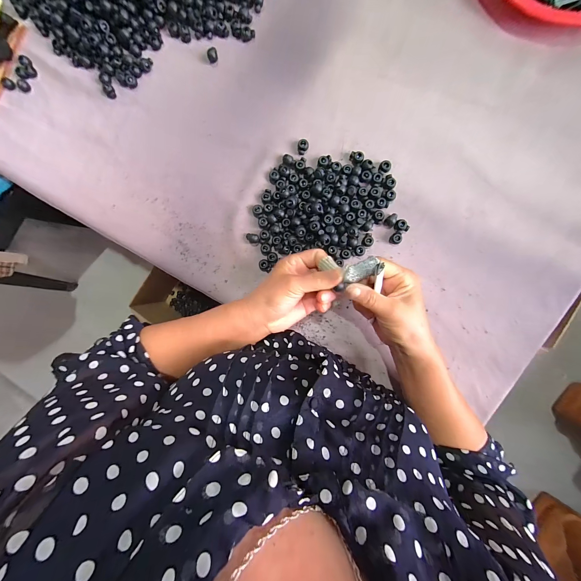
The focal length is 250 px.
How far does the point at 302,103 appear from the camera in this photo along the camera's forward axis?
0.360 m

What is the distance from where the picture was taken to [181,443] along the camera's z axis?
0.165 metres

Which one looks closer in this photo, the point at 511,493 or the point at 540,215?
the point at 511,493

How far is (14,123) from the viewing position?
1.321 feet

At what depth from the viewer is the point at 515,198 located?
0.337 metres

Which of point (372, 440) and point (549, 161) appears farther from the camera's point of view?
point (549, 161)

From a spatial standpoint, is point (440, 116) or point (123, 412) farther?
point (440, 116)

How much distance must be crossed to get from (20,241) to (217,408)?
1213 mm

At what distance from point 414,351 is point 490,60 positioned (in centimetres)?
41.0

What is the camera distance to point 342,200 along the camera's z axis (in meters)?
0.354

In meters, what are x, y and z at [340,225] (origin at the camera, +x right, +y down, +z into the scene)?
(0.071, -0.093, 0.358)

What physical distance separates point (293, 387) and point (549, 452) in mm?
1416

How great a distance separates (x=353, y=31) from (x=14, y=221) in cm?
93.7

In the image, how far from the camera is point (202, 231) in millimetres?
383

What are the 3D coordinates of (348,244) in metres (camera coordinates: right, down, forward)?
(0.084, -0.066, 0.358)

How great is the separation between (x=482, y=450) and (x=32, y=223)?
1.415 meters

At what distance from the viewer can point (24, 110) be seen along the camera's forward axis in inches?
15.73

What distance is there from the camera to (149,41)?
372mm

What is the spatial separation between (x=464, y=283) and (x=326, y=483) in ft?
1.067

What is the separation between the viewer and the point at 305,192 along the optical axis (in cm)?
35.9

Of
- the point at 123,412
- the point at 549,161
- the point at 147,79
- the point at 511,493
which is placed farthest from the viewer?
the point at 147,79

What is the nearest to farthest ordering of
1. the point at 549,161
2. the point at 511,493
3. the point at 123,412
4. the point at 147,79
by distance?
the point at 123,412 < the point at 511,493 < the point at 549,161 < the point at 147,79

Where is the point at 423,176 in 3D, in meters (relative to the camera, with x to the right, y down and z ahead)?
(0.186, -0.159, 0.348)
